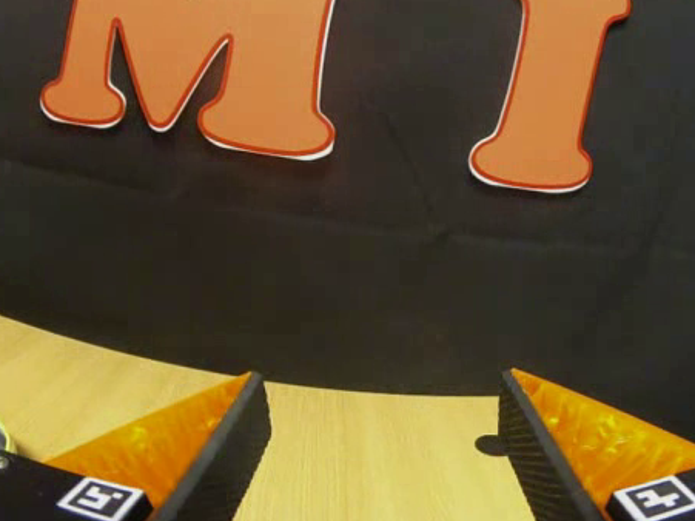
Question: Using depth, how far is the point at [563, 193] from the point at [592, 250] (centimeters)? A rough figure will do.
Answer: 10 cm

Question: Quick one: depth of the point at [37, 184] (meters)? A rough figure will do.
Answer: 0.52 m

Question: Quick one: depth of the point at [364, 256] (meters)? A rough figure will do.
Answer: 0.56 m

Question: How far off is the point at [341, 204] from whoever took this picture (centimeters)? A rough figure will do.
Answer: 53 cm

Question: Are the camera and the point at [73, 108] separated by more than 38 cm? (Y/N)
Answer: Y

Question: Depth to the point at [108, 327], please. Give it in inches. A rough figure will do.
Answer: 24 in

